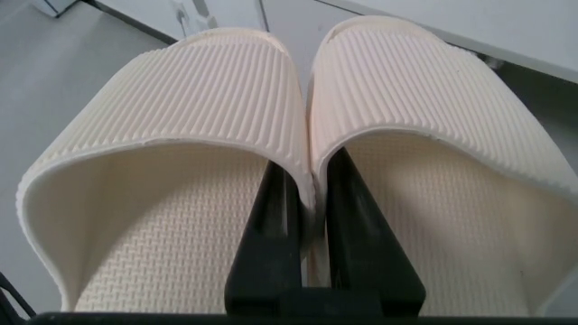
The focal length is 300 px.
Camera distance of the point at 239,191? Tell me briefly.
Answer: The depth of the point at 239,191 is 196 mm.
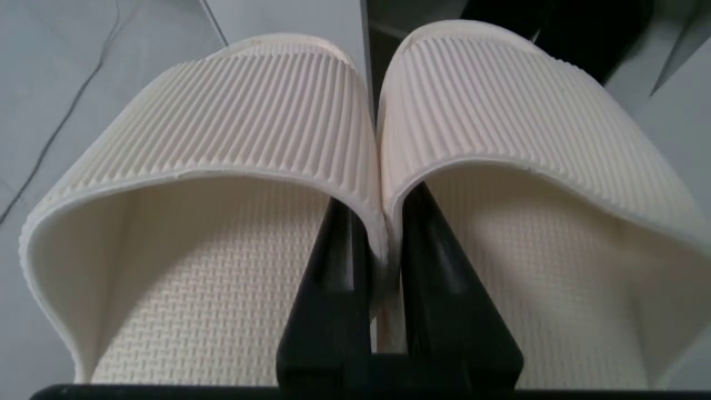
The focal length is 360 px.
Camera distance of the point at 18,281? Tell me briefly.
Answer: The depth of the point at 18,281 is 795 mm.
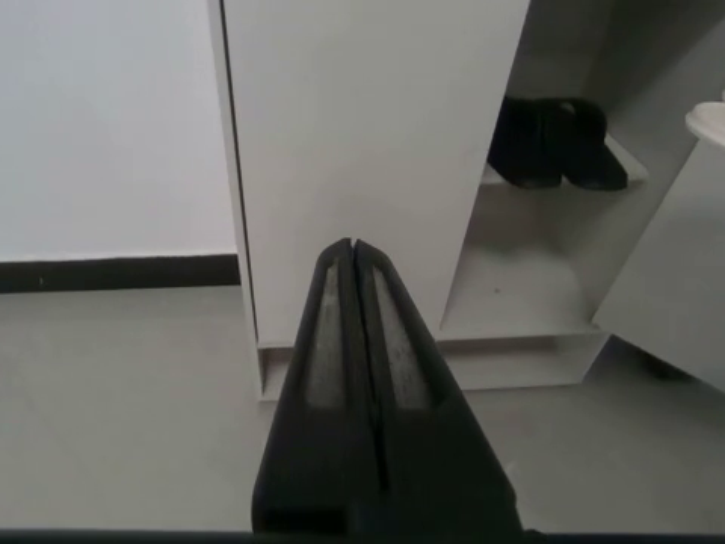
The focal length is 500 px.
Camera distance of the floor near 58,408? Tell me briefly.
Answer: The depth of the floor near 58,408 is 714 mm.
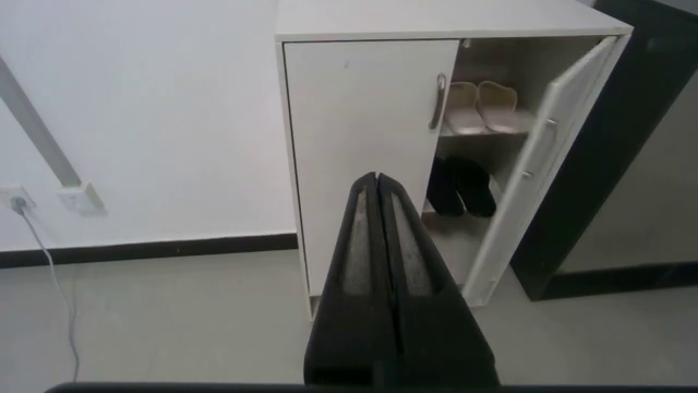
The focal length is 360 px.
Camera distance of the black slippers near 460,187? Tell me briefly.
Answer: The depth of the black slippers near 460,187 is 881 mm.
